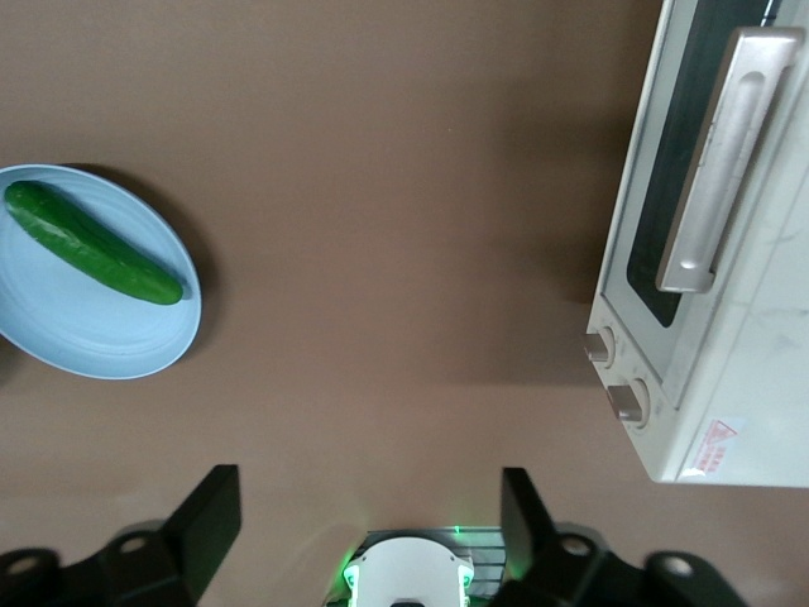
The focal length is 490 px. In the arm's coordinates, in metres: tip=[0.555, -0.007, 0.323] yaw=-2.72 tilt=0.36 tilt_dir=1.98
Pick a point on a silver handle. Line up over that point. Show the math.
Silver handle: at (760, 53)
Going straight down, the gripper lands at: (401, 192)
Gap right in the image ≈ 0.171 m
Gap up in the image ≈ 0.114 m
Image right, in the arm's axes = (cos(yaw), sin(yaw)) = (cos(-2.72), sin(-2.72)) = (-0.912, -0.409)
Image up, in the arm's axes = (-sin(yaw), cos(yaw)) = (0.409, -0.912)
Move = gap right × image right + gap up × image up = 0.171 × (-0.912, -0.409) + 0.114 × (0.409, -0.912) = (-0.109, -0.174) m
Goal = tip + move = (0.555, -0.007) + (-0.109, -0.174) = (0.446, -0.181) m
Length of the move = √((-0.109)² + (-0.174)²) = 0.205 m
Lined up already (within 0.02 m)? 0.205 ≥ 0.02, so no
